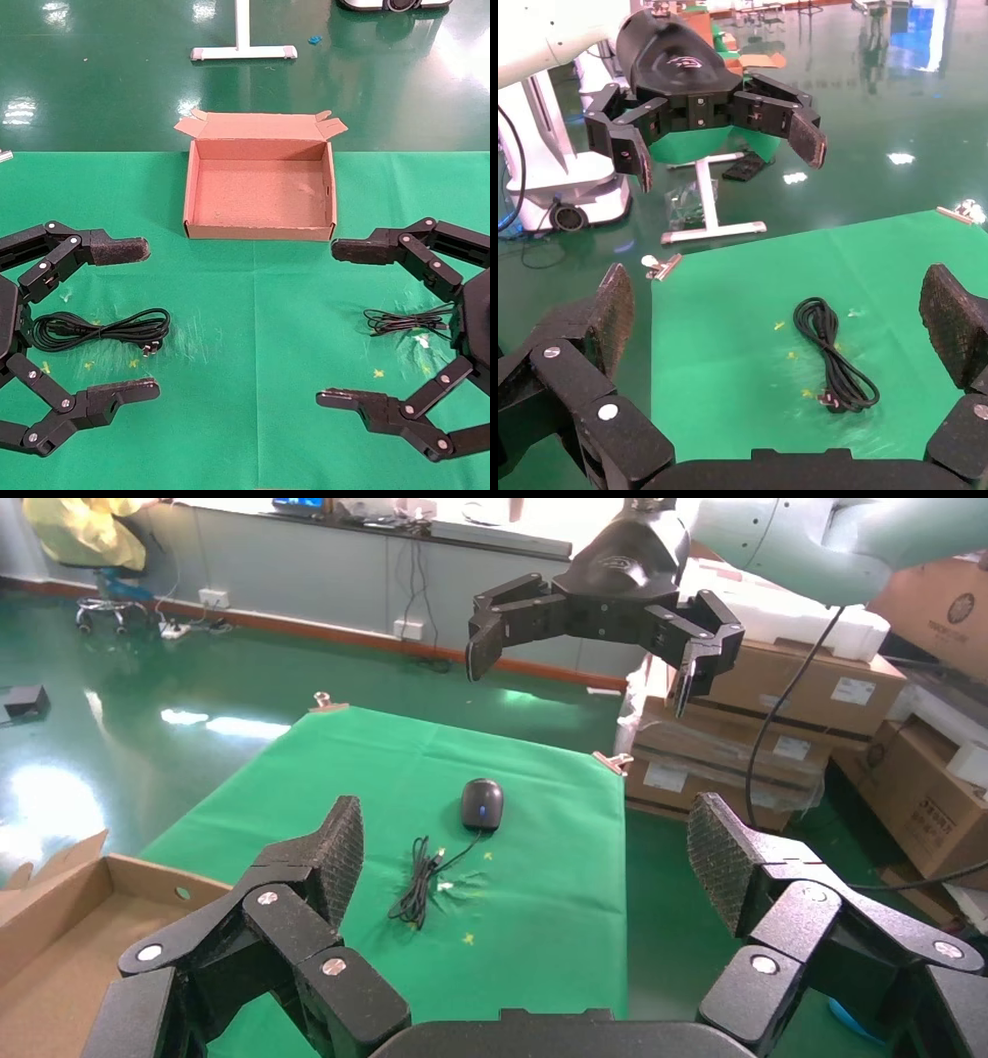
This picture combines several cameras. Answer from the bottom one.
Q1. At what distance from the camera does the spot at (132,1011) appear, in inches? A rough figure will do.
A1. 3 in

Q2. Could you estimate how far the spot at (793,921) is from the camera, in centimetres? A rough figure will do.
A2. 10 cm

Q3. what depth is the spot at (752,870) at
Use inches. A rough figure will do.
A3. 5 in

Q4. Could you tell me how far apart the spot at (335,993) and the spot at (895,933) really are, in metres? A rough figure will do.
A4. 0.10 m

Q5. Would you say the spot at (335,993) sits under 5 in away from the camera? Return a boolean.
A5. True

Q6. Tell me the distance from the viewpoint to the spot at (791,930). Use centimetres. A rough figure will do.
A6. 9 cm

